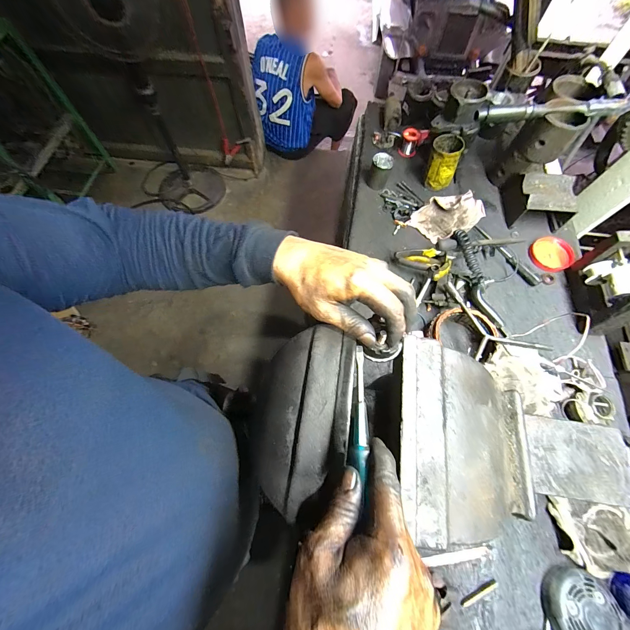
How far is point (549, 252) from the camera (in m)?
0.65
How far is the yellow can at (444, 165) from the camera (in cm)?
73.1
